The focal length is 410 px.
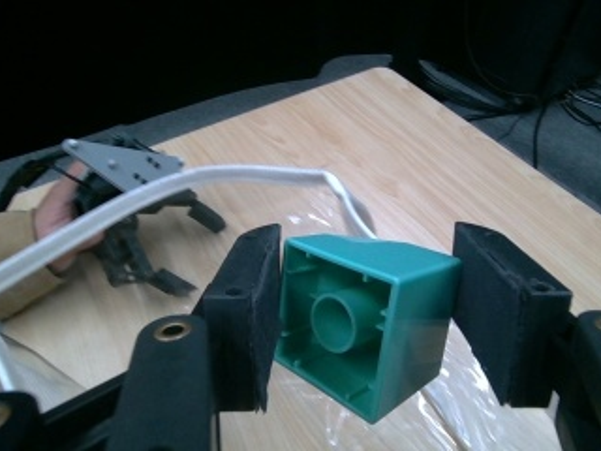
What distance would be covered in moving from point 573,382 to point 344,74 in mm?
1670

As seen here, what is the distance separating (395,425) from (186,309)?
0.703ft

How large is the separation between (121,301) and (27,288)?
0.076 meters

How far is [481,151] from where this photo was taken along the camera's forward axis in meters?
0.524

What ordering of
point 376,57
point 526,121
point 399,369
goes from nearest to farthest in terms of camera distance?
point 399,369 → point 526,121 → point 376,57

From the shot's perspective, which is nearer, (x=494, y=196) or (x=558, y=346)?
(x=558, y=346)

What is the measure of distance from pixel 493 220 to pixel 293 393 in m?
0.288

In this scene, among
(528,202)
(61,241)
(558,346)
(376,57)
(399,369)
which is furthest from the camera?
(376,57)

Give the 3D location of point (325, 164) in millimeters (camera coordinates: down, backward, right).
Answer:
(-77, -517, 33)

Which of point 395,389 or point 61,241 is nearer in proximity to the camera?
point 395,389

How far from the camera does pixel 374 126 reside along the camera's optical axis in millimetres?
564

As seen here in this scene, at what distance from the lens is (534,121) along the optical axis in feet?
5.142

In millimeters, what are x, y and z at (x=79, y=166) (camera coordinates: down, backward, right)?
(-49, -351, -181)

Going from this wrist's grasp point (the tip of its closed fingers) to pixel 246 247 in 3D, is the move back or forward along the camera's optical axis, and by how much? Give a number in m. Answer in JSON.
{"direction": "back", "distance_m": 0.019}

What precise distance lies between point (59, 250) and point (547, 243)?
0.444 meters

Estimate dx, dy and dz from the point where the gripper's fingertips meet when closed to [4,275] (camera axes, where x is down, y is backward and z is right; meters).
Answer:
(0.016, -0.087, -0.154)

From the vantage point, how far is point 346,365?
93 millimetres

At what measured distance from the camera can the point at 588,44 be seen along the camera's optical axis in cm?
141.4

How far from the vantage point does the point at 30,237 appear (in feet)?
1.194

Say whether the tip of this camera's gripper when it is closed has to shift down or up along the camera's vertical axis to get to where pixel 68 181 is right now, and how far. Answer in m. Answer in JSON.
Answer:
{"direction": "up", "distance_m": 0.044}

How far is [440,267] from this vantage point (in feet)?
0.290

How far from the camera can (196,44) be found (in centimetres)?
129.5

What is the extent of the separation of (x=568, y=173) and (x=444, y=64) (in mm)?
642

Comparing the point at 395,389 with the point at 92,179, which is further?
the point at 92,179

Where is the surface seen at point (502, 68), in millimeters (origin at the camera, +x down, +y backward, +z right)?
(-599, -1494, 770)

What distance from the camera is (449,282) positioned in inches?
3.61

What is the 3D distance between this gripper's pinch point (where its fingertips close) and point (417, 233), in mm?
348
